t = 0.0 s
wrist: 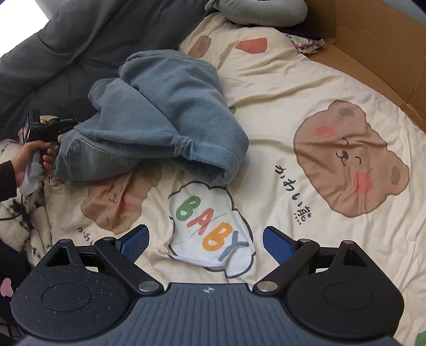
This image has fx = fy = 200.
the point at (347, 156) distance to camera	27.0 cm.
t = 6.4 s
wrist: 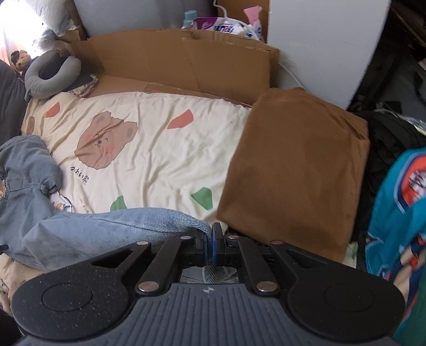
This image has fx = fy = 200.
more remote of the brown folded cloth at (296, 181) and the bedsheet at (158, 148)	The bedsheet.
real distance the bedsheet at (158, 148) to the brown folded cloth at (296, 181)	34.8 cm.
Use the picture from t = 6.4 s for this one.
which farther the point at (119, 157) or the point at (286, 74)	The point at (119, 157).
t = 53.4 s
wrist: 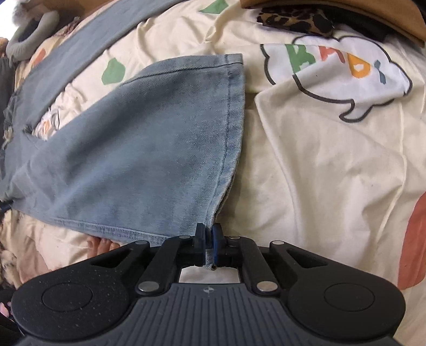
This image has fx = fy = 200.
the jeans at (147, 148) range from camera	19.8 cm.
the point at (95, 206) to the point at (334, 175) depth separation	7.3 cm.
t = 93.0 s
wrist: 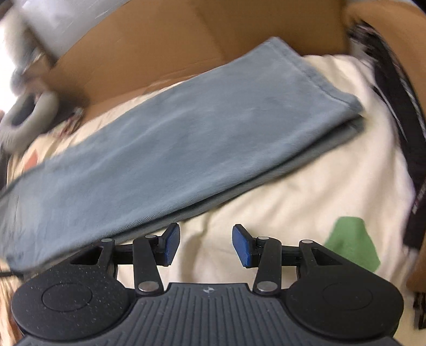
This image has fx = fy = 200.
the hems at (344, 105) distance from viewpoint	16.1 cm.
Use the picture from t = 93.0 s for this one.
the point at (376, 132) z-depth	15.3 cm.
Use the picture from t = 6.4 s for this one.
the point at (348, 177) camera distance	32.0 cm.
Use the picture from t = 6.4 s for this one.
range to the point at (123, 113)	57.7 cm.
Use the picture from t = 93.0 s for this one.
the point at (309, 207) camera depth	15.8 cm.
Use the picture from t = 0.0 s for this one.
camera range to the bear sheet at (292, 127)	32.5 cm.
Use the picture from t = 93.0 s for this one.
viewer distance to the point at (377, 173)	13.6 cm.
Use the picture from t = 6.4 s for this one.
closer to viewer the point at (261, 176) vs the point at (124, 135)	The point at (261, 176).
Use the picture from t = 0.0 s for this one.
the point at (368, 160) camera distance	25.5 cm.
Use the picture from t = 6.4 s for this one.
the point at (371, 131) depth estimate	34.3 cm.
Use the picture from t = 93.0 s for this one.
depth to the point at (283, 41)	26.7 cm.
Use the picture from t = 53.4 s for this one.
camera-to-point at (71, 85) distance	34.7 cm.
